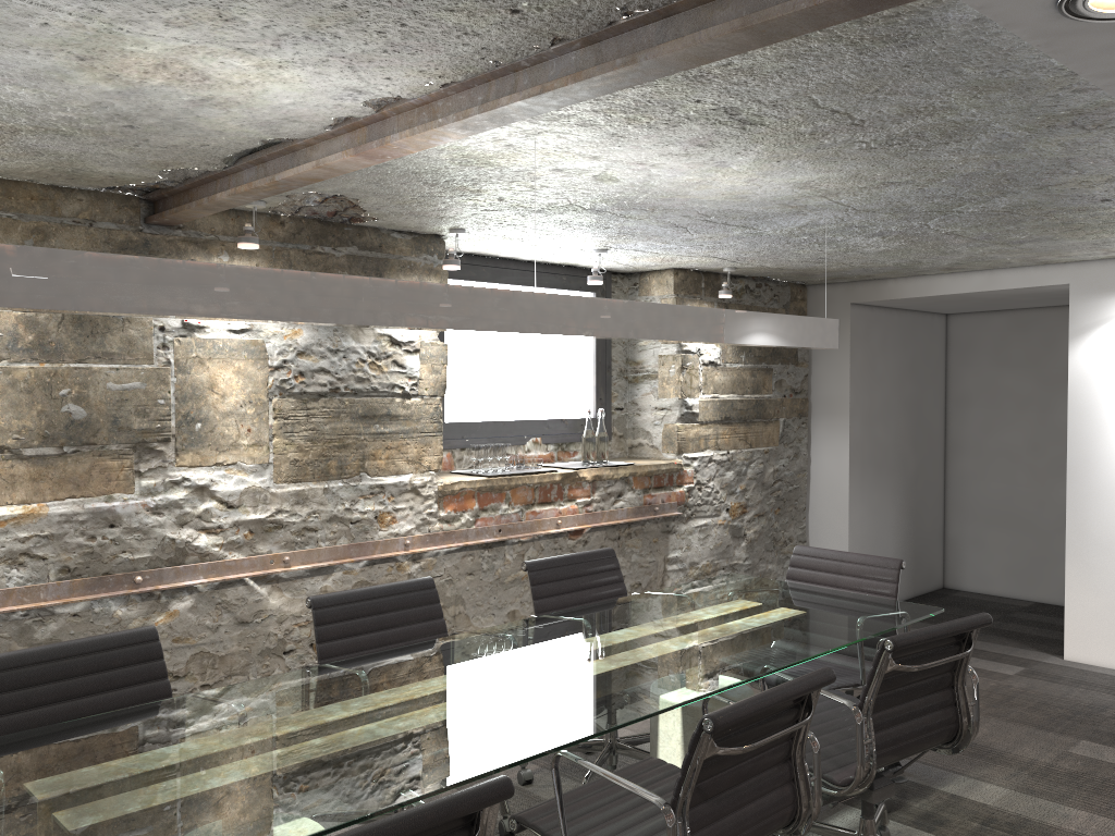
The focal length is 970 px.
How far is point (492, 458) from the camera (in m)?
4.570
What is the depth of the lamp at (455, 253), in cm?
408.0
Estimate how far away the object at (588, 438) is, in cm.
501.6
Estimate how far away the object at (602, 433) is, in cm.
508.0
